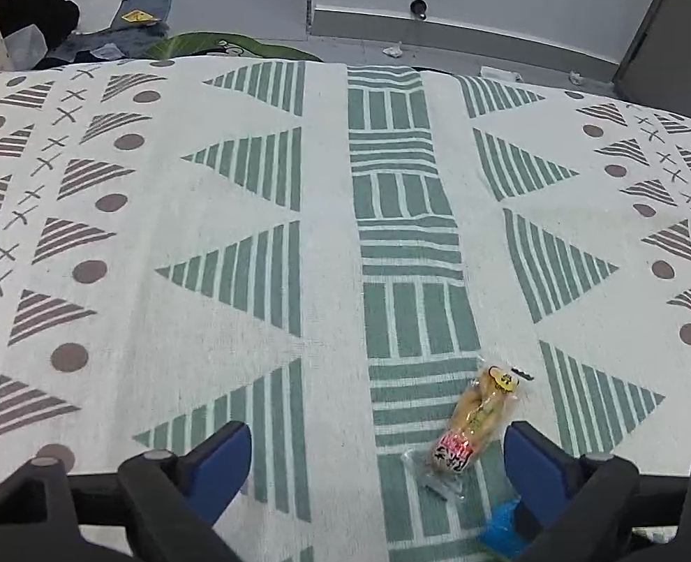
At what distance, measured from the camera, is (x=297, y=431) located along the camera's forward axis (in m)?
0.209

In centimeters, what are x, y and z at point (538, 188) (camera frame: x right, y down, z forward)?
(12.2, -6.0, 31.2)

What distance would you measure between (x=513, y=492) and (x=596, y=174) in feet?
0.769

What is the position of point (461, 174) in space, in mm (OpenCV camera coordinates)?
(71, -66, 311)

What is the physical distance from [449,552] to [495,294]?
0.132 meters

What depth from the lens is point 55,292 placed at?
0.230m

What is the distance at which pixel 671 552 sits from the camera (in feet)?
0.179

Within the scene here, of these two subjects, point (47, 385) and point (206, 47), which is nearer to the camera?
point (47, 385)

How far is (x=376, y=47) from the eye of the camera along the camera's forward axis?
1275 mm

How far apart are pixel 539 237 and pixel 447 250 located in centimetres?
6.0

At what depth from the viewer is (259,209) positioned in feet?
0.911

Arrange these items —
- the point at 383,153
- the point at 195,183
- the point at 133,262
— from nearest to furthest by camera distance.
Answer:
the point at 133,262, the point at 195,183, the point at 383,153

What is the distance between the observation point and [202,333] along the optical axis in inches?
9.04

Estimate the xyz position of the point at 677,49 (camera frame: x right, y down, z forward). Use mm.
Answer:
(875, -637, 1086)

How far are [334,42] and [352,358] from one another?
122.5cm

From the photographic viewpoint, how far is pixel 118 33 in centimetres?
118.9

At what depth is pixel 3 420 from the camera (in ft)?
0.618

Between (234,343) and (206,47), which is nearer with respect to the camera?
(234,343)

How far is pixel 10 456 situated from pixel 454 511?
0.623 feet

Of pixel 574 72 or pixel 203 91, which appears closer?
pixel 203 91

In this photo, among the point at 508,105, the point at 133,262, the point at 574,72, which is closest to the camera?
the point at 133,262

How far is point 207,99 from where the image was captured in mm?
328

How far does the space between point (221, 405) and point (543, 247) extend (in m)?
0.194
